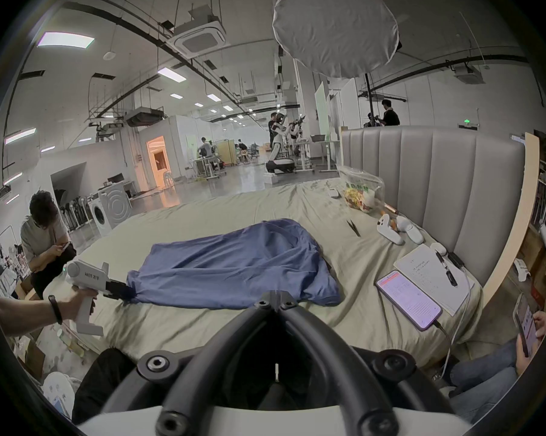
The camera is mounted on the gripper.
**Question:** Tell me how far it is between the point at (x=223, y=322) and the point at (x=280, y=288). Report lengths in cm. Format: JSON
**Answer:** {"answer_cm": 15.1}

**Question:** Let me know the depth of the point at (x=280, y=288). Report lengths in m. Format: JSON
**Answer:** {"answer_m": 0.378}

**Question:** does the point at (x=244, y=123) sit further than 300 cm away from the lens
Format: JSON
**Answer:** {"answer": true}

